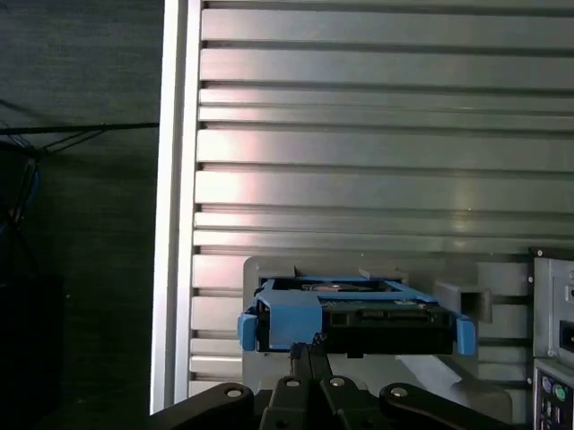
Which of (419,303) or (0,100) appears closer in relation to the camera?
(419,303)

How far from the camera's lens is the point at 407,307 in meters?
0.194

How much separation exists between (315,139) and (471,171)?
0.498ft

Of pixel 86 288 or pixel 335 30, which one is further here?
pixel 86 288

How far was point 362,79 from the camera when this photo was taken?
33.7cm

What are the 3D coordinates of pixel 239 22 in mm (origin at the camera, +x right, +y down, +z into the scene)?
(-46, -190, 340)

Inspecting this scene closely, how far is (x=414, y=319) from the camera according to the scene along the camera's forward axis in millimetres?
181

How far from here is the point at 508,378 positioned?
33.0cm

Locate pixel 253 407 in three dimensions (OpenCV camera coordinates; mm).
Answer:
(-10, 57, 106)

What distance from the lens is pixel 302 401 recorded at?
0.321 ft

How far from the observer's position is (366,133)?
0.337 metres

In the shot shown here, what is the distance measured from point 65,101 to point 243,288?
1197 mm

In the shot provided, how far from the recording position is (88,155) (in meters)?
1.169

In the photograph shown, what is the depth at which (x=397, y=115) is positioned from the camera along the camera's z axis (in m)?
0.337

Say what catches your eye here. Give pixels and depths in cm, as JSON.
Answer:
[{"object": "bench", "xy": [377, 161], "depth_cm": 33.6}, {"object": "disk", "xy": [359, 317], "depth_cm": 18.1}, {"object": "fixture", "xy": [261, 265], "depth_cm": 32.8}]

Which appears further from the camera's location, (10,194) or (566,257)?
(10,194)

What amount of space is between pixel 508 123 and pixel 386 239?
16.2 centimetres

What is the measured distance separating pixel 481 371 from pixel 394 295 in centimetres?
18.4
